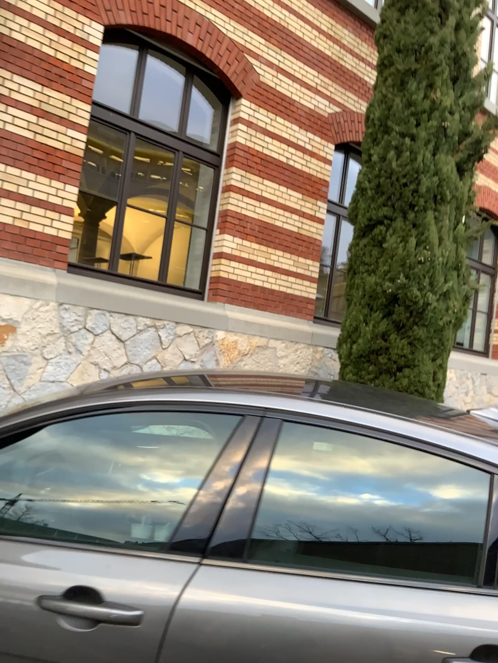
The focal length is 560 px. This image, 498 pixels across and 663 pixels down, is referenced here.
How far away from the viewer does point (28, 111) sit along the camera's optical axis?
480 centimetres

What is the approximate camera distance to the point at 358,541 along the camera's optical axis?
136 centimetres

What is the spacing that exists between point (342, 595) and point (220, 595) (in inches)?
10.9

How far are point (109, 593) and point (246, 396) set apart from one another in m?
0.59

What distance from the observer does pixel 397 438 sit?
147 centimetres

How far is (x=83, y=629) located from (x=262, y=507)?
1.63 ft

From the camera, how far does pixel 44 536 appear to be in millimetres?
1415

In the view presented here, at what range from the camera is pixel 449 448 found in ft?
4.83

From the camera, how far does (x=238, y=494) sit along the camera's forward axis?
1.43 meters

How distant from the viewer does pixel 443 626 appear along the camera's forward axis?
1218mm

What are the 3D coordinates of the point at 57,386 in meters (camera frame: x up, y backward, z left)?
(-0.54, -4.85, 1.66)

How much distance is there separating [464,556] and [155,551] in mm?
763

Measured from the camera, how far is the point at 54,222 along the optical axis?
497 centimetres

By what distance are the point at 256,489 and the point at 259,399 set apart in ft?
0.79

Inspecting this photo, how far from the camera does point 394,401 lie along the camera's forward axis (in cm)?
165

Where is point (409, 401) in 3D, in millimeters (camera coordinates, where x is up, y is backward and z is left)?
(-231, -1664, -484)

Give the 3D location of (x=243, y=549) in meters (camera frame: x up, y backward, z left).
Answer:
(-0.55, -1.36, 0.01)

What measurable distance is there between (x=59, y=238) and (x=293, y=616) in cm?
439
